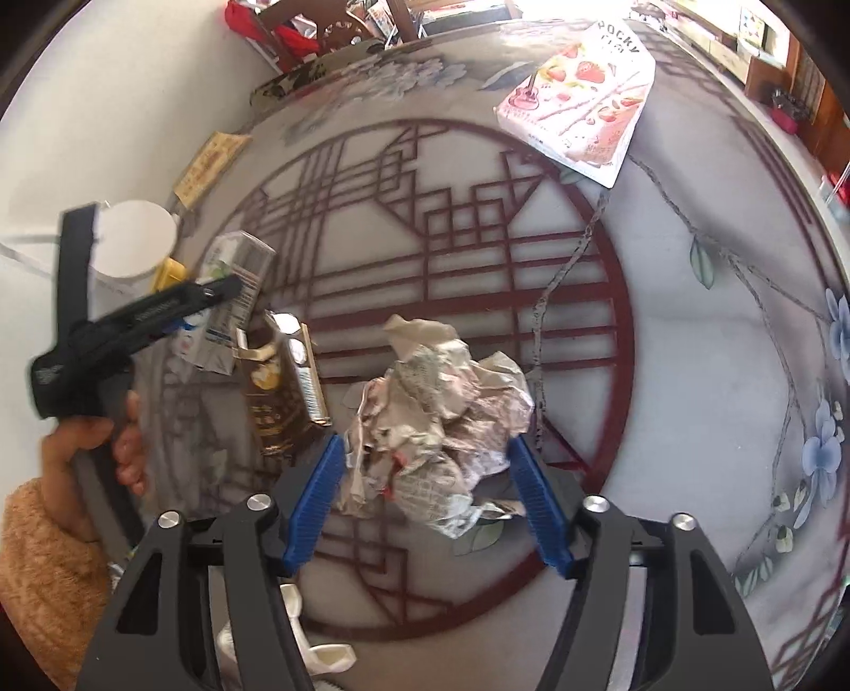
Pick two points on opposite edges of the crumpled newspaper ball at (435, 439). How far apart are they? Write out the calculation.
Physical span ≈ 7.5 cm
Endpoints: (410, 519), (466, 343)
Apparent span = √((466 − 410)² + (519 − 343)²) = 185 px
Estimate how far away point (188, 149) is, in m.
0.48
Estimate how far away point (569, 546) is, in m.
0.06
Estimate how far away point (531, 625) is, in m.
0.12
